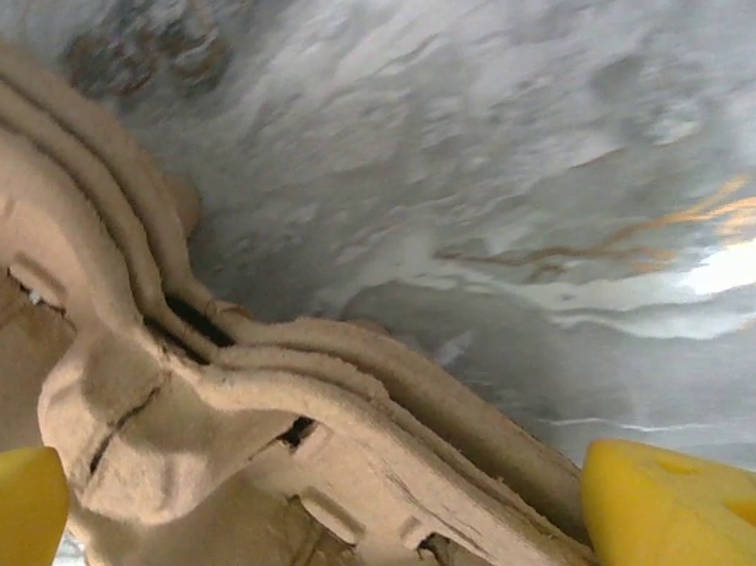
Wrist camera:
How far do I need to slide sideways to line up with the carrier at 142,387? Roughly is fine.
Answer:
I'd say 3 centimetres left.
